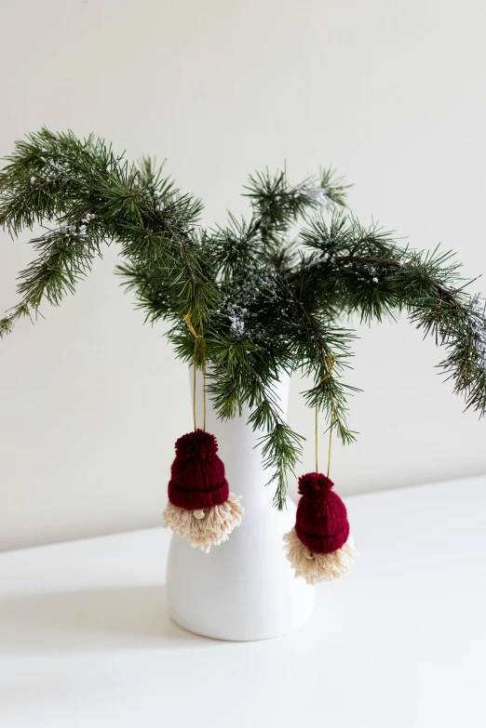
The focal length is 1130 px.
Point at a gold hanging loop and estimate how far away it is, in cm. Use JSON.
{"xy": [327, 377], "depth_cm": 91.1}
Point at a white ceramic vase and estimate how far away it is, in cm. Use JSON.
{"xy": [249, 552], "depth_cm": 103.3}
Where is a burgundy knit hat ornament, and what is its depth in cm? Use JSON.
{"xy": [199, 486], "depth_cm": 92.0}
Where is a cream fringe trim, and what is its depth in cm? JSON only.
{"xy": [206, 524], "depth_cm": 92.7}
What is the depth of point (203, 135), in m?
1.297
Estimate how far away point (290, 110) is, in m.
1.330
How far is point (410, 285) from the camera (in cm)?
93.2
